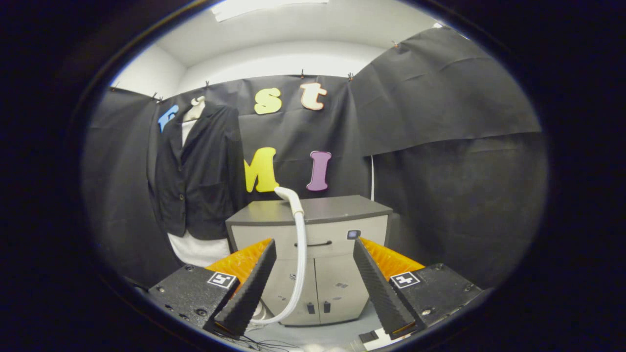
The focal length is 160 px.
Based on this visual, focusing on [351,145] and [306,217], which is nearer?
[306,217]

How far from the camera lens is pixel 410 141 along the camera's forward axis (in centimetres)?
64.4

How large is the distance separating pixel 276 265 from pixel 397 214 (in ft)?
2.402

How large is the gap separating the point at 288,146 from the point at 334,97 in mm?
555

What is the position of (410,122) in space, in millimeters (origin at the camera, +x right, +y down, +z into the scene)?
(443, -324, 617)

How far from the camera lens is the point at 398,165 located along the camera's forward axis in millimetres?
809

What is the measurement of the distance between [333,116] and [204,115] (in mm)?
820

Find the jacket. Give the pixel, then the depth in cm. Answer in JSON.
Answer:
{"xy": [197, 170], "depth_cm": 45.8}

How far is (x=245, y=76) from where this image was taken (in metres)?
0.890

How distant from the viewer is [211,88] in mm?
843

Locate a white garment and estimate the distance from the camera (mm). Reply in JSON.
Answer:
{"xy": [197, 249], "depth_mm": 440}

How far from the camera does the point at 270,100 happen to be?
3.041ft

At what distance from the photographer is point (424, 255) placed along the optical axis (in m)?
0.612

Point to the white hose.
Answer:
(301, 259)

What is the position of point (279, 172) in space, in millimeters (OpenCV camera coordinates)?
(-232, -68, 958)

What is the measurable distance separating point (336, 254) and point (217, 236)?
16.53 inches

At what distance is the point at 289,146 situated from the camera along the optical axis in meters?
0.965

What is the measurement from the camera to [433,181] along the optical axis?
585 millimetres

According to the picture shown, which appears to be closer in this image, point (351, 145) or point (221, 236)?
point (221, 236)

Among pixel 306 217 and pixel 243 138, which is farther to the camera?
pixel 243 138
